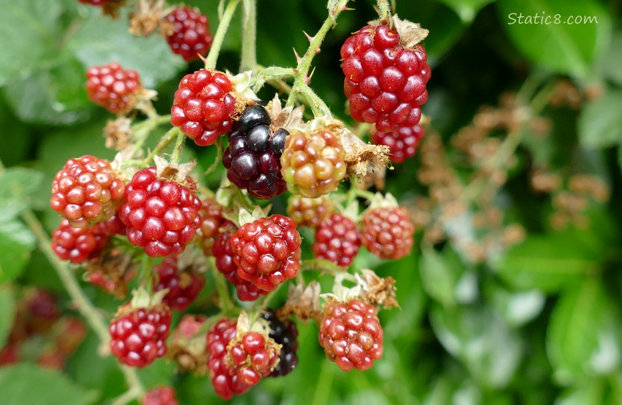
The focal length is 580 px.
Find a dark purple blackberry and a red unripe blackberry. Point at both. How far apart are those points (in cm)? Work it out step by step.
Dark purple blackberry: pixel (256, 154), depth ≈ 10.9 cm
Red unripe blackberry: pixel (384, 78), depth ≈ 11.0 cm
Offset across the image ≈ 2.8 cm
Depth offset = 11.0 − 10.9 = 0.1 cm
Total distance = √(offset across the image² + depth offset²) = √(2.8² + 0.1²) = 2.8 cm
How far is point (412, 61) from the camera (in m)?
0.110
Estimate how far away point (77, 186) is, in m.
0.116
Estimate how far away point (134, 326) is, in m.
0.133
